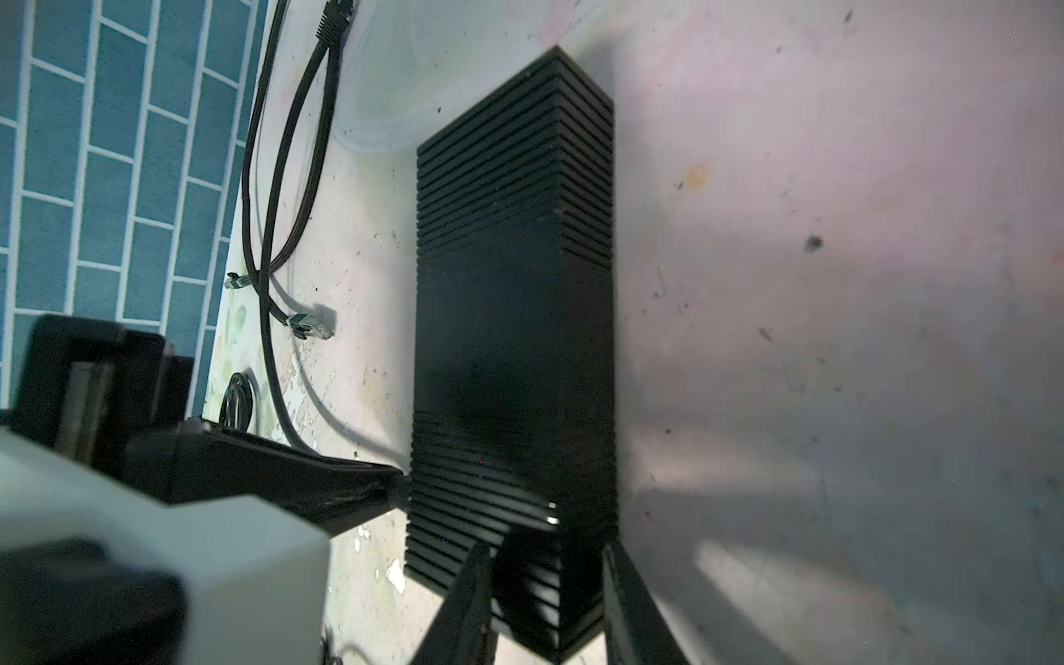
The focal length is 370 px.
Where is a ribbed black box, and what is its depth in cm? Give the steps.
Pixel: (511, 460)
Edges: (508, 634), (524, 70)
Size in the image = √((524 − 508)² + (634 − 70)²) = 564 px
Real size ≈ 14.4 cm
Depth = focal length × real size ÷ size in the image = 370 × 14.4 ÷ 564 = 9.4 cm
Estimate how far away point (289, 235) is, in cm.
32.1
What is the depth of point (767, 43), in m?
0.09
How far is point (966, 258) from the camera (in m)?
0.07
